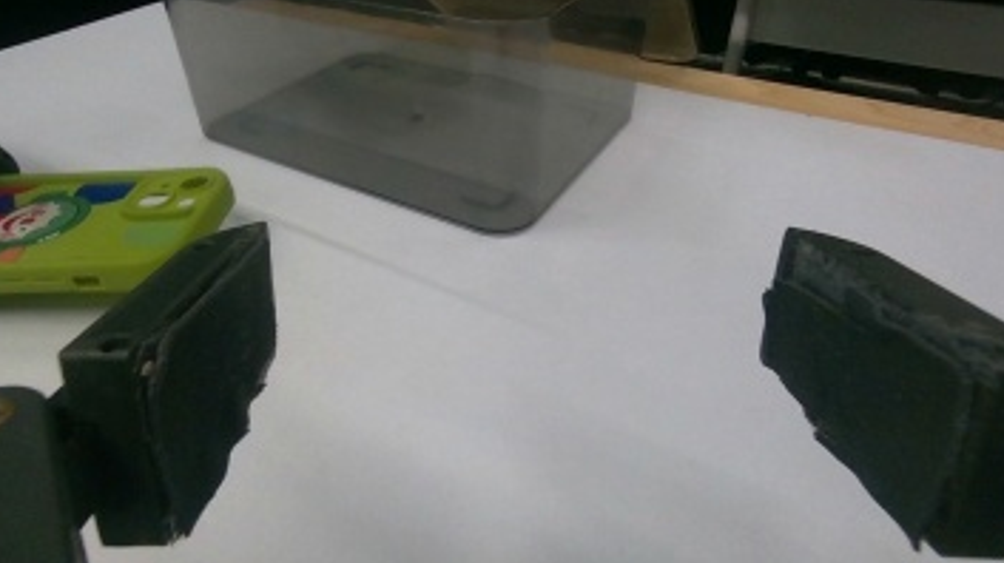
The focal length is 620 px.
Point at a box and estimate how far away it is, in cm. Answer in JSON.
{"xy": [376, 35], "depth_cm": 25.9}
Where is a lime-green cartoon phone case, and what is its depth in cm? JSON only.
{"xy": [78, 231], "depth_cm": 25.2}
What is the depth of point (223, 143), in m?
0.363
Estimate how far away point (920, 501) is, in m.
0.066
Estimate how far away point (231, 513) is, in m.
0.177
